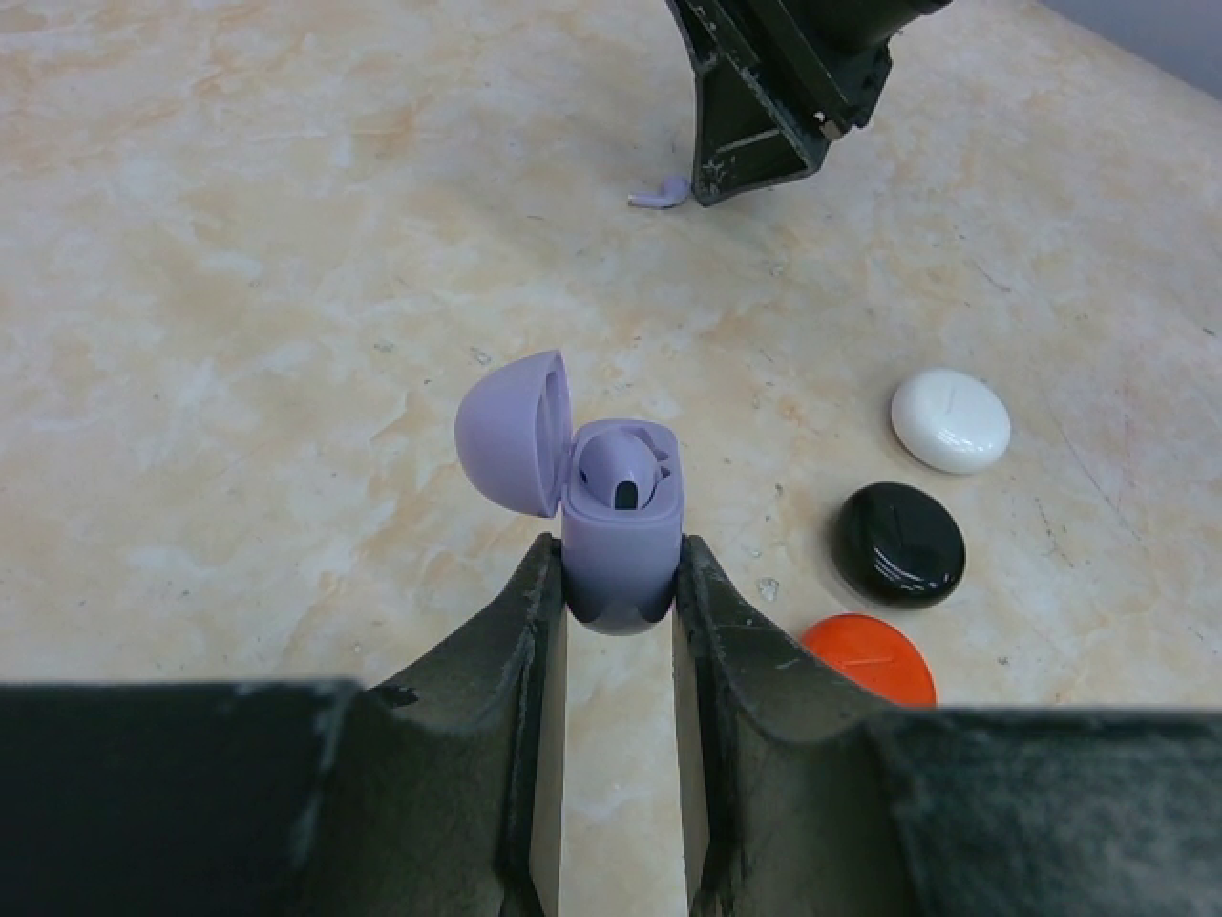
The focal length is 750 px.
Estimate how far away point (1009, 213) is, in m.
0.427
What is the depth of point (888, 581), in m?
0.259
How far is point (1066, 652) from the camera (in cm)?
27.6
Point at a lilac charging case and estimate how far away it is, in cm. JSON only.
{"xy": [613, 478], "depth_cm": 11.7}
